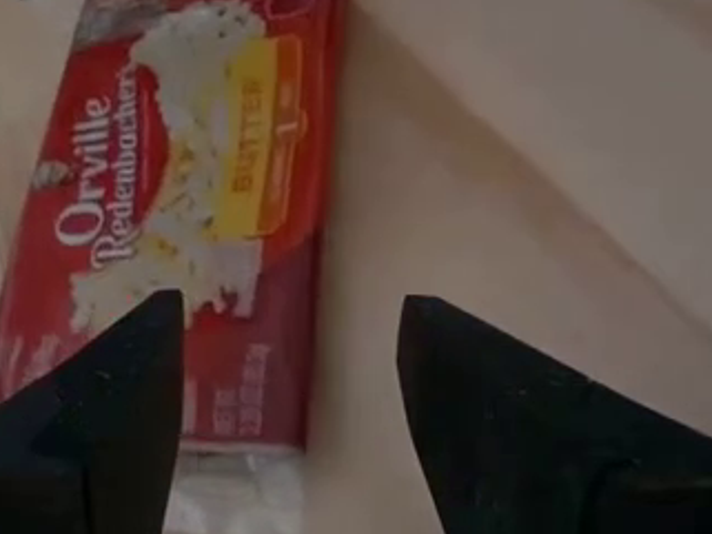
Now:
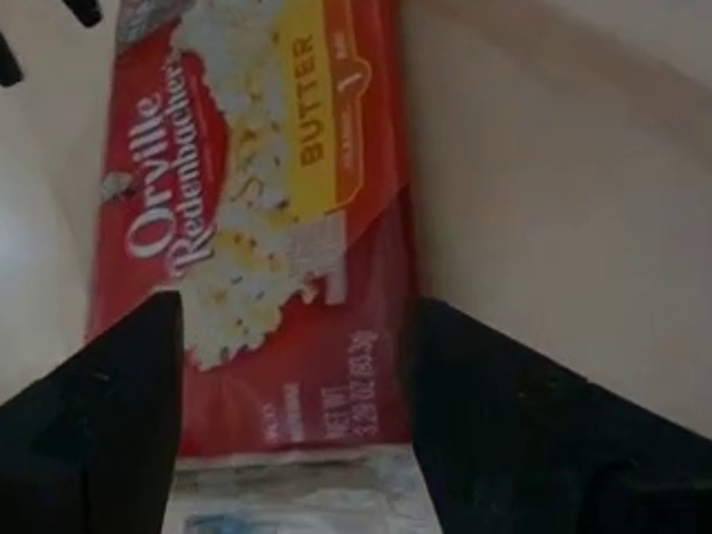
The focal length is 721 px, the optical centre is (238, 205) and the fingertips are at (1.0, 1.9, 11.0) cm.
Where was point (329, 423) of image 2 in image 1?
[217, 420]
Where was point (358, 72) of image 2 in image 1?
[296, 121]
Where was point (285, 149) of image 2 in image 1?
[219, 174]
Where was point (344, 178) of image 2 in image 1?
[268, 210]
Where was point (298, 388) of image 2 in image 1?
[196, 386]
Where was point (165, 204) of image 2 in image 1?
[97, 201]
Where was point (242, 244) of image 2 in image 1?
[165, 250]
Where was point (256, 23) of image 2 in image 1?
[213, 56]
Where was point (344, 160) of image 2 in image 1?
[271, 195]
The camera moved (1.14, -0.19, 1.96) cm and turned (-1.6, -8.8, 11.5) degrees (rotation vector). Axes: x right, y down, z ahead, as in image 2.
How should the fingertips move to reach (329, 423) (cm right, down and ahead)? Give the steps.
Match in image 1: (217, 420)
Lens distortion: small
With the camera's turn undone = (217, 420) rotated by (1.6, 8.8, -11.5) degrees = (369, 389)
Parallax in x = 369 − 329 = 40 px
Pixels from centre = 369 − 238 = 131 px
Depth = (focal length × move right − pixels from centre × move ahead) / parallax = (721 × 1.14 − 131 × 1.96) / 40 = (821.94 − 256.76) / 40 = 565.18 / 40 = 14.1 cm
Right of the camera = (x − centre x) × depth / focal length = (329 − 238) × 14.1 / 721 = 1.8 cm
Down from the camera = (y − centre y) × depth / focal length = (423 − 205) × 14.1 / 721 = 4.3 cm
From the fingertips = (right, down, depth) − fingertips = (1.8, 4.3, 14.1) − (1.0, 1.9, 11.0) = (0.8, 2.4, 3.1) cm
Between the fingers? no
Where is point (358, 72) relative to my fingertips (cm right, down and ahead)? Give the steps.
Match in image 1: (296, 121)
Lens distortion: small
With the camera's turn undone = (296, 121) rotated by (1.6, 8.8, -11.5) degrees = (389, 77)
Parallax in x = 389 − 358 = 31 px
Pixels from centre = 389 − 238 = 151 px
Depth = (focal length × move right − pixels from centre × move ahead) / parallax = (721 × 1.14 − 151 × 1.96) / 31 = (821.94 − 295.96) / 31 = 525.98 / 31 = 17.0 cm
Right of the camera = (x − centre x) × depth / focal length = (358 − 238) × 17.0 / 721 = 2.8 cm
Down from the camera = (y − centre y) × depth / focal length = (72 − 205) × 17.0 / 721 = -3.1 cm
From the fingertips = (right, down, depth) − fingertips = (2.8, -3.1, 17.0) − (1.0, 1.9, 11.0) = (1.8, -5.0, 6.0) cm
Between the fingers? no
